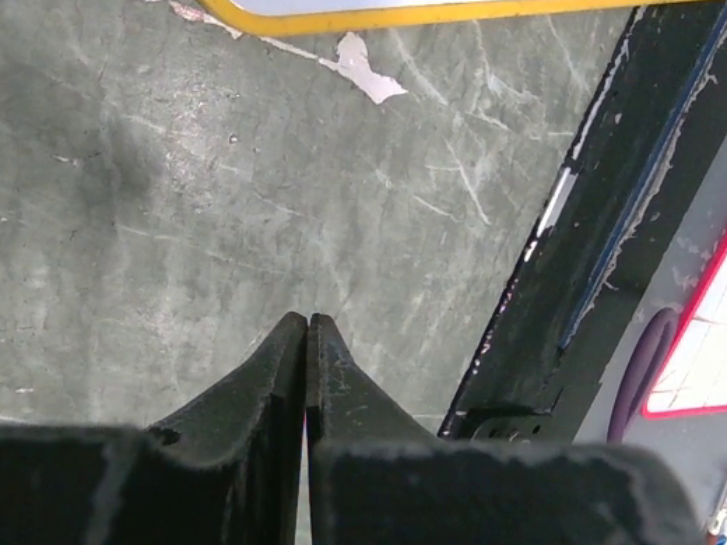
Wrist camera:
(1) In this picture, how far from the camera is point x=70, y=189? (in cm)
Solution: 16.5 cm
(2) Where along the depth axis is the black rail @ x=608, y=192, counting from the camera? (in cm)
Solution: 30.8 cm
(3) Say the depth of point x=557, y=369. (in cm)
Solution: 35.1 cm
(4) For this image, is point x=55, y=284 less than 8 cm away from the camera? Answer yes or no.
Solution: no
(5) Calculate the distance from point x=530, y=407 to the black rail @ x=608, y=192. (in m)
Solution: 0.131 m
